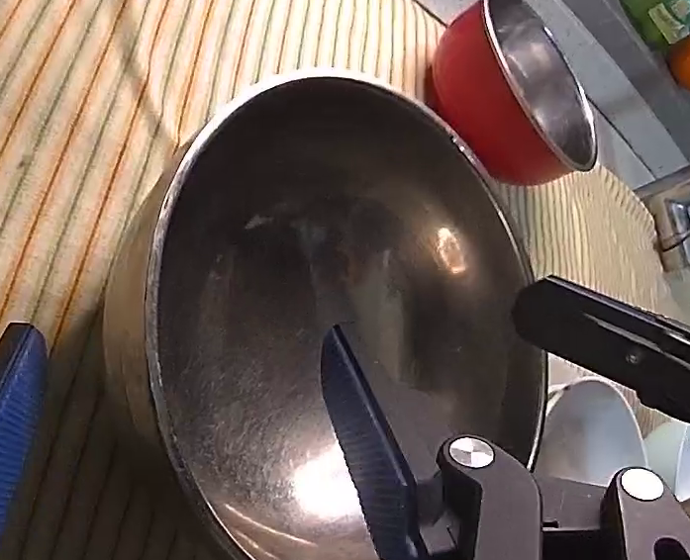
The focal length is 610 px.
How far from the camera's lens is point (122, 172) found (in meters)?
0.18

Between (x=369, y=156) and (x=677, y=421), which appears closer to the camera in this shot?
(x=369, y=156)

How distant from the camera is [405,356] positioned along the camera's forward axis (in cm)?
20.2

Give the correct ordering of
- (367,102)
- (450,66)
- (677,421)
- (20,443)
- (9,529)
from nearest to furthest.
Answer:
1. (20,443)
2. (9,529)
3. (367,102)
4. (450,66)
5. (677,421)

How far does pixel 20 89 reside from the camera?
0.537ft

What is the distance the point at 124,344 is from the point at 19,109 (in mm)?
97

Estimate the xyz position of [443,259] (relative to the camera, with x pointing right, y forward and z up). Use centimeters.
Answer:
(3.4, 20.8, 0.6)

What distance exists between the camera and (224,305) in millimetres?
168

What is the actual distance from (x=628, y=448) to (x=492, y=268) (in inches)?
6.55

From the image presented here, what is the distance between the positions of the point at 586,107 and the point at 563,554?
1.029 ft

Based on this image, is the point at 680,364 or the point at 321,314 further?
the point at 321,314

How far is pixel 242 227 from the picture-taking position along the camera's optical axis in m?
0.17

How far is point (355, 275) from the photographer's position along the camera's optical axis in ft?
0.65

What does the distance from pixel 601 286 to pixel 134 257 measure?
0.37 meters

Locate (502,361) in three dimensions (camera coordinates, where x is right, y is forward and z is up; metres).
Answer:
(0.054, 0.203, -0.029)

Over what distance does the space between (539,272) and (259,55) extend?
205 millimetres

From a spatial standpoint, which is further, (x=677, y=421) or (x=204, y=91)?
(x=677, y=421)

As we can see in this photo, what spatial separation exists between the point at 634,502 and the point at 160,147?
0.18 meters

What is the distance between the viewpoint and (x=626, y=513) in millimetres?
75

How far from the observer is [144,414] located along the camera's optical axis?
110 mm

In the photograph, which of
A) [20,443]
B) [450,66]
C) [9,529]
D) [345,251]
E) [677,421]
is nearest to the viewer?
[20,443]

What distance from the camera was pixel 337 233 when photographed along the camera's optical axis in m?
0.19

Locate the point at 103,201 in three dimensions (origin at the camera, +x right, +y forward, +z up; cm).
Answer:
(-7.5, 17.9, 2.4)
